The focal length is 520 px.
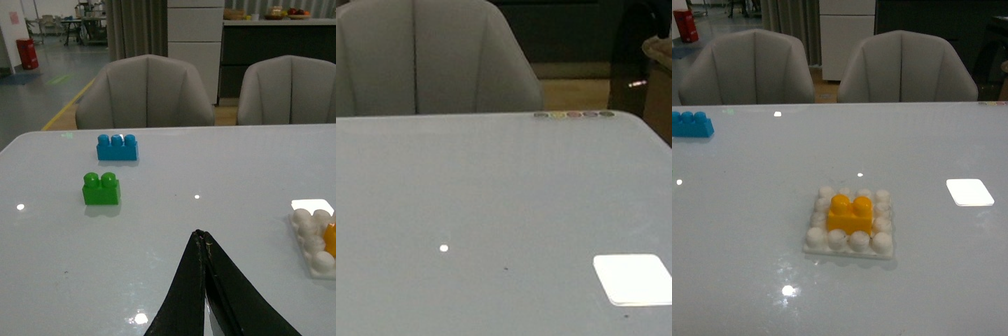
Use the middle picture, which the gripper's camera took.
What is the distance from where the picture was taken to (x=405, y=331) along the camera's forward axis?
442mm

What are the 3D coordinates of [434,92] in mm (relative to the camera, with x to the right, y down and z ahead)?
(-131, -142, 965)

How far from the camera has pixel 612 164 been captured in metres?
0.762

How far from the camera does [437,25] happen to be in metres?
0.957

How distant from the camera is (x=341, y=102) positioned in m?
0.924

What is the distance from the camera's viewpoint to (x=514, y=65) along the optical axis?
949 millimetres

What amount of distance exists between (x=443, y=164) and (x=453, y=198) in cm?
9.3

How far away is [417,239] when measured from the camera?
0.568 metres

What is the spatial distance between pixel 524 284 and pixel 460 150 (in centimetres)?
31.2

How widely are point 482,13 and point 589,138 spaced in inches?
12.59

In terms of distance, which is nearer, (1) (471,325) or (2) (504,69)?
(1) (471,325)

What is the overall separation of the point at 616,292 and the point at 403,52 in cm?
62.1

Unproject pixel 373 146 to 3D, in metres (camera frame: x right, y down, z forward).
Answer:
(-0.199, -0.033, 0.774)

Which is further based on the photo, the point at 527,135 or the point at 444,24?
the point at 444,24

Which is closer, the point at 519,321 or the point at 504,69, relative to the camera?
the point at 519,321

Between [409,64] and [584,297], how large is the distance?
0.603 metres

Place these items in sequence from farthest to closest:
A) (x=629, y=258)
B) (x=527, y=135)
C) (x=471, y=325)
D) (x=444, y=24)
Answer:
(x=444, y=24), (x=527, y=135), (x=629, y=258), (x=471, y=325)

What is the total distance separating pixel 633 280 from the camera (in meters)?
0.536

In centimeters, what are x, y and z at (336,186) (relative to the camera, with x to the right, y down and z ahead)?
(-21.8, 2.4, 65.5)

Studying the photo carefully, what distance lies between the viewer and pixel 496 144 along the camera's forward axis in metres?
0.800

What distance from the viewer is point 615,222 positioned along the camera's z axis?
63.0cm

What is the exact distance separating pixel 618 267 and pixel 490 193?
0.622ft

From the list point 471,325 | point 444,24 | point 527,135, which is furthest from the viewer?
point 444,24
